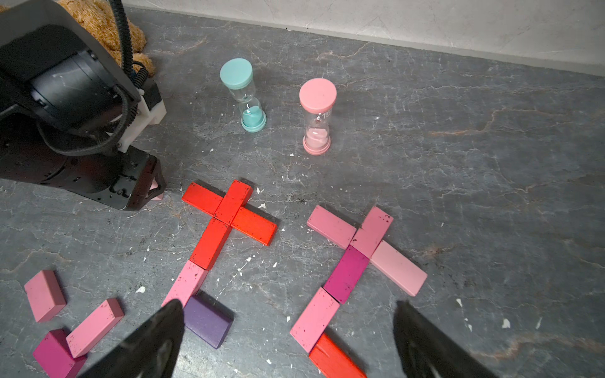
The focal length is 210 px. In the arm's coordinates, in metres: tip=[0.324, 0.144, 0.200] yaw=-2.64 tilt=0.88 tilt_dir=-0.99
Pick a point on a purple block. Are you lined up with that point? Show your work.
Purple block: pixel (349, 269)
Going straight down, the gripper lands at: (306, 296)
Error right in the image ≈ 0.054 m
Error up in the image ≈ 0.028 m
Image right, in the arm's axes = (cos(yaw), sin(yaw)) = (cos(-2.64), sin(-2.64)) = (-0.877, -0.481)
Image up, in the arm's axes = (-sin(yaw), cos(yaw)) = (0.481, -0.877)
Move = error right × image right + error up × image up = 0.054 × (-0.877, -0.481) + 0.028 × (0.481, -0.877) = (-0.034, -0.051) m
Goal = tip + move = (0.324, 0.144) + (-0.034, -0.051) = (0.290, 0.093) m
Length of the move = √((-0.034)² + (-0.051)²) = 0.061 m
Lined up (within 0.02 m)? 0.061 ≥ 0.02, so no
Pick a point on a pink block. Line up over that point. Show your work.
Pink block: pixel (316, 317)
Going straight down, the gripper lands at: (306, 296)
Error right in the image ≈ 0.012 m
Error up in the image ≈ -0.020 m
Image right, in the arm's axes = (cos(yaw), sin(yaw)) = (cos(-2.64), sin(-2.64)) = (-0.877, -0.481)
Image up, in the arm's axes = (-sin(yaw), cos(yaw)) = (0.481, -0.877)
Move = error right × image right + error up × image up = 0.012 × (-0.877, -0.481) + (-0.020) × (0.481, -0.877) = (-0.020, 0.012) m
Goal = tip + move = (0.324, 0.144) + (-0.020, 0.012) = (0.304, 0.156) m
Length of the move = √((-0.020)² + 0.012²) = 0.023 m
Lined up before the move (within 0.02 m)? 0.023 ≥ 0.02, so no
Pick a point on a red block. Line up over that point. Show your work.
Red block: pixel (238, 194)
Going straight down, the gripper lands at: (306, 296)
Error right in the image ≈ -0.095 m
Error up in the image ≈ 0.124 m
Image right, in the arm's axes = (cos(yaw), sin(yaw)) = (cos(-2.64), sin(-2.64)) = (-0.877, -0.481)
Image up, in the arm's axes = (-sin(yaw), cos(yaw)) = (0.481, -0.877)
Move = error right × image right + error up × image up = -0.095 × (-0.877, -0.481) + 0.124 × (0.481, -0.877) = (0.143, -0.063) m
Goal = tip + move = (0.324, 0.144) + (0.143, -0.063) = (0.467, 0.081) m
Length of the move = √(0.143² + (-0.063)²) = 0.156 m
Lined up before the move (within 0.02 m)? 0.156 ≥ 0.02, so no
